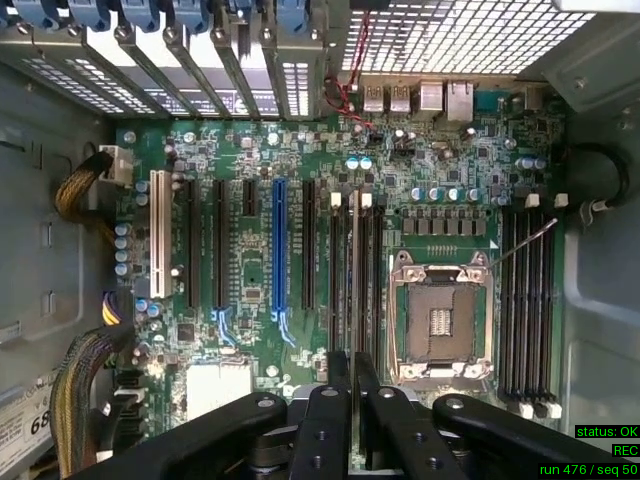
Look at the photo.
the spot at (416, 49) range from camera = 0.203 m
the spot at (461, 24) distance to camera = 0.168 m
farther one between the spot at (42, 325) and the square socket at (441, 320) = the square socket at (441, 320)
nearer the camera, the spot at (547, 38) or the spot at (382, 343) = the spot at (547, 38)
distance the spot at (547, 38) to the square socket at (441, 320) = 0.183 m
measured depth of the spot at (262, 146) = 0.278 m
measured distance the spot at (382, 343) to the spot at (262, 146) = 0.164 m
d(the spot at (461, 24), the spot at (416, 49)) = 0.037 m
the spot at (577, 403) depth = 0.273 m
